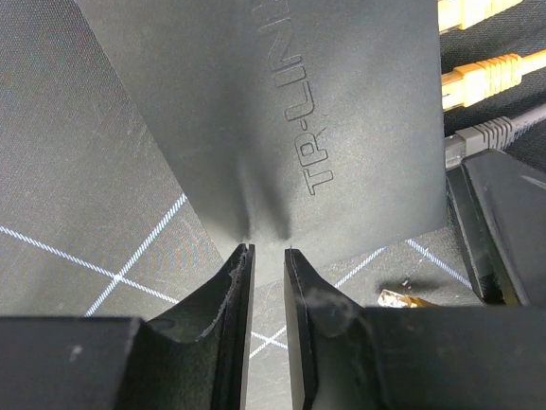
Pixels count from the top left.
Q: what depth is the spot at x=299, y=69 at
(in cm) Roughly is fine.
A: 12 cm.
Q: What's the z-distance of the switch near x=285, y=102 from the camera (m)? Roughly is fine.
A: 0.12 m.
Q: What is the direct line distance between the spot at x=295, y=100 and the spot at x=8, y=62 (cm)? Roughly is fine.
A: 10 cm.
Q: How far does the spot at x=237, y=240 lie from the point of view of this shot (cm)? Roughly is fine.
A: 15 cm.
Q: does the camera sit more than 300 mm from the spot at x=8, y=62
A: Nope.
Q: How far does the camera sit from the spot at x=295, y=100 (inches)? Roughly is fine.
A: 5 in.
